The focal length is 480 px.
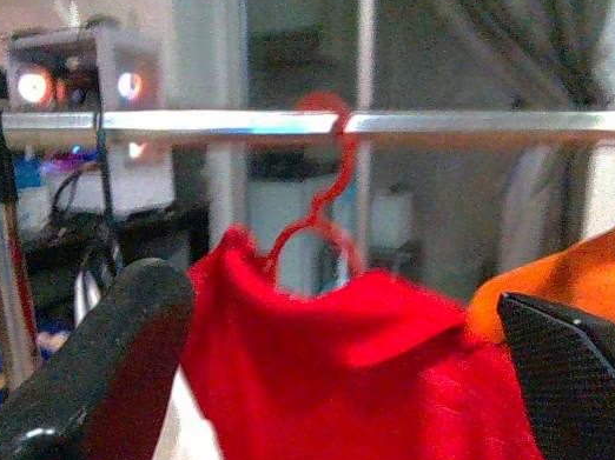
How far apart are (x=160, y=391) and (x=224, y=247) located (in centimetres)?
22.4

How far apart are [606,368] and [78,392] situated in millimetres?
74

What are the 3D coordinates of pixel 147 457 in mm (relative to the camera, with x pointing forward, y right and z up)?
(78, -27, -38)

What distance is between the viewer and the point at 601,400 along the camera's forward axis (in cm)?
7.0

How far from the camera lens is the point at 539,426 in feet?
0.29

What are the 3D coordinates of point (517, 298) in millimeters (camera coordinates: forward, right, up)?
(99, 44, -14)

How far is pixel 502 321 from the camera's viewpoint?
10.4 centimetres

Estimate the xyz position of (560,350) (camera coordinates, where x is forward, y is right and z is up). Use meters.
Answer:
(0.081, 0.043, -0.021)

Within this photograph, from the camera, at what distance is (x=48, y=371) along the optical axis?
62 millimetres

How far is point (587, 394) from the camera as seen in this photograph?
0.07 meters

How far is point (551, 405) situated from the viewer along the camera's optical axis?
0.08m

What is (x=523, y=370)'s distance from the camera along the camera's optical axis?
0.311 feet

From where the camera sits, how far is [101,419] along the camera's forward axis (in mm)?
60

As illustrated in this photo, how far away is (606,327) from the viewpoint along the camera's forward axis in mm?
76
